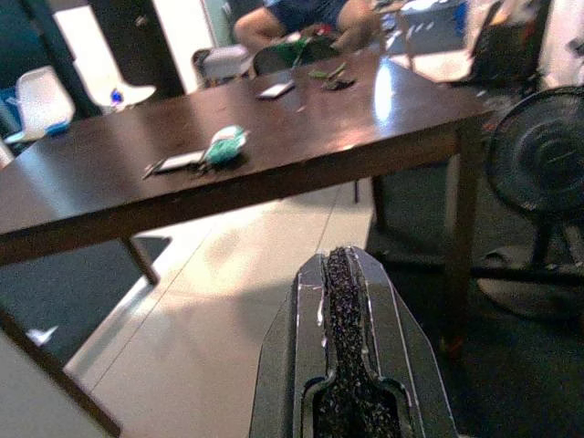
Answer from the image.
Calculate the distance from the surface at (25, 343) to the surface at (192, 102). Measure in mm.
687 millimetres
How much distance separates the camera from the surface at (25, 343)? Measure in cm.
75.8 centimetres
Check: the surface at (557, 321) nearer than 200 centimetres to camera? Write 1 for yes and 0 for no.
1
